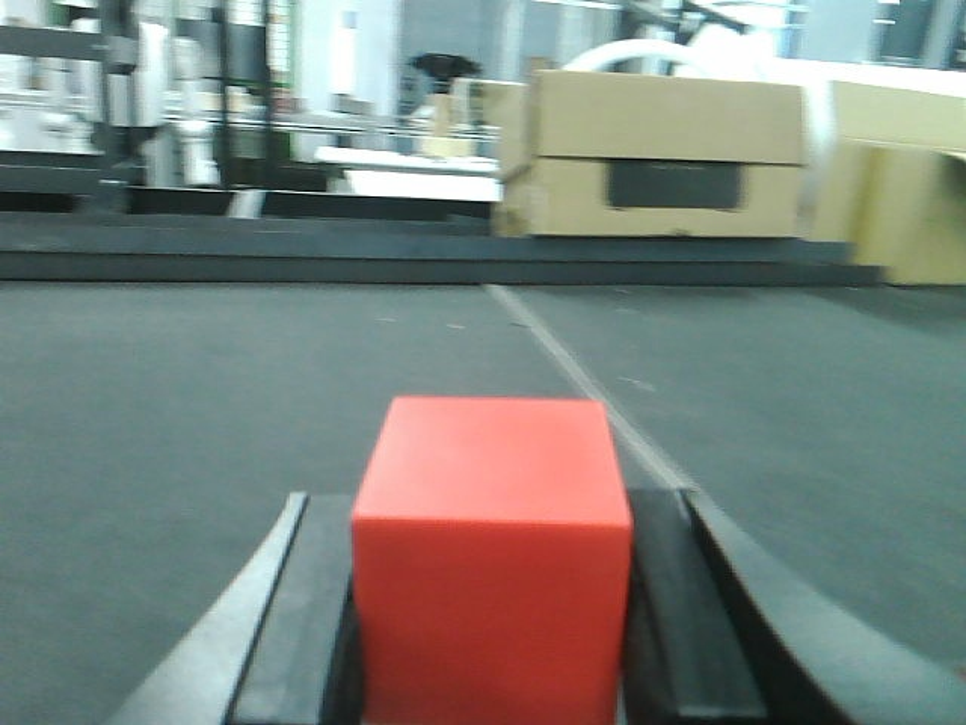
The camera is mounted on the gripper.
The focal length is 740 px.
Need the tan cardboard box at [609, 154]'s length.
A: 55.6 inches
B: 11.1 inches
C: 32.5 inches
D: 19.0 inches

D

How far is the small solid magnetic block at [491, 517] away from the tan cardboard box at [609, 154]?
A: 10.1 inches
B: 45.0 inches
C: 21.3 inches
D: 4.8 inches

B

